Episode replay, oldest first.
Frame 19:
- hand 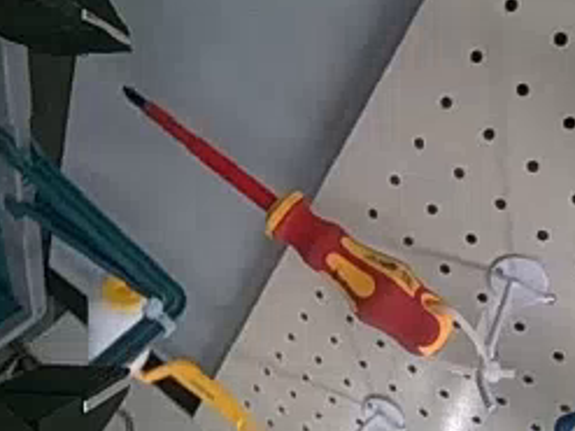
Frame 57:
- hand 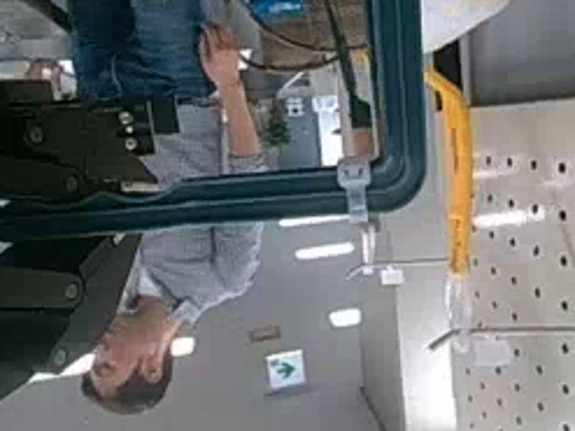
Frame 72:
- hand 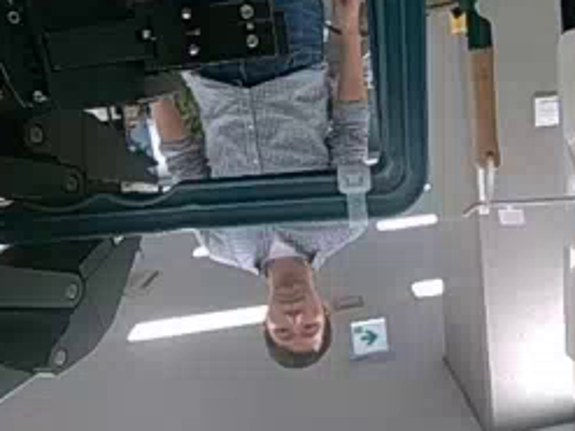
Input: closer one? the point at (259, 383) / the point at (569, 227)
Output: The point at (569, 227)
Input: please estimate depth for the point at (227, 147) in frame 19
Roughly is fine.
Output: 41 centimetres
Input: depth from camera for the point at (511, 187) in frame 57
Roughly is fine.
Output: 34 centimetres
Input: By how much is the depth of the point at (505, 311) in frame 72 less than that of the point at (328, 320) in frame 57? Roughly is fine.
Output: 126 centimetres
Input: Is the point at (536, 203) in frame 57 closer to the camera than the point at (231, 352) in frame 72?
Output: Yes
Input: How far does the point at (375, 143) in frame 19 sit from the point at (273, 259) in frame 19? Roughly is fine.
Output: 17 centimetres
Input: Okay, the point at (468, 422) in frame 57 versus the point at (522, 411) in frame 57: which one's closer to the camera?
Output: The point at (522, 411) in frame 57
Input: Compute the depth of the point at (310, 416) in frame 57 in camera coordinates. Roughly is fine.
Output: 309 centimetres
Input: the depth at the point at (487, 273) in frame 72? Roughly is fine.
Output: 218 centimetres
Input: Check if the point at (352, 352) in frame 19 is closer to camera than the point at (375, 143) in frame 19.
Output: No
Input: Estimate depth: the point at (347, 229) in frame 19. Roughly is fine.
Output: 34 centimetres
